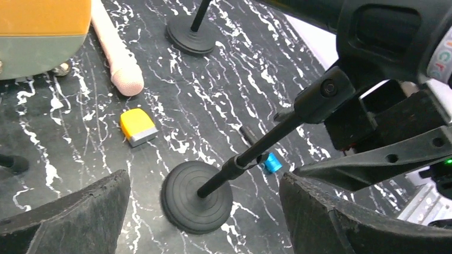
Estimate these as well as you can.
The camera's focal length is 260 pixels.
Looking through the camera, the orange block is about 0.39 m away.
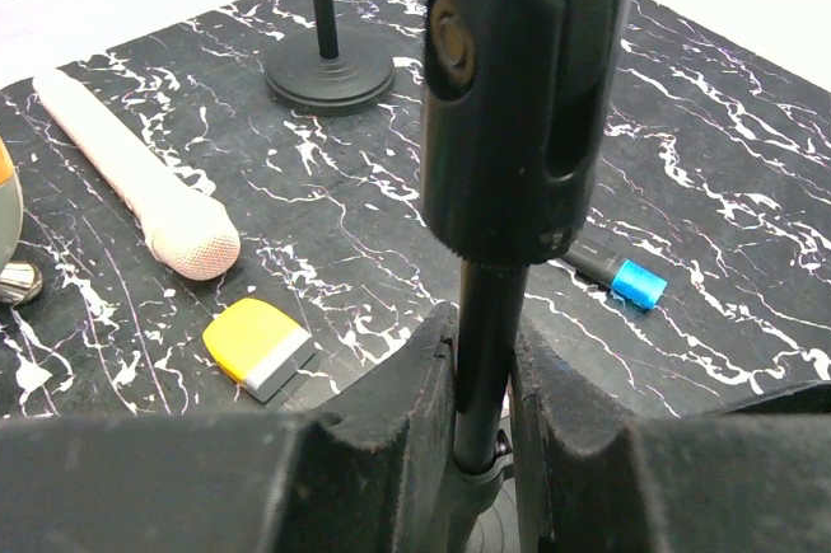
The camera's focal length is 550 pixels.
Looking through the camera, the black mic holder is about 0.10 m away.
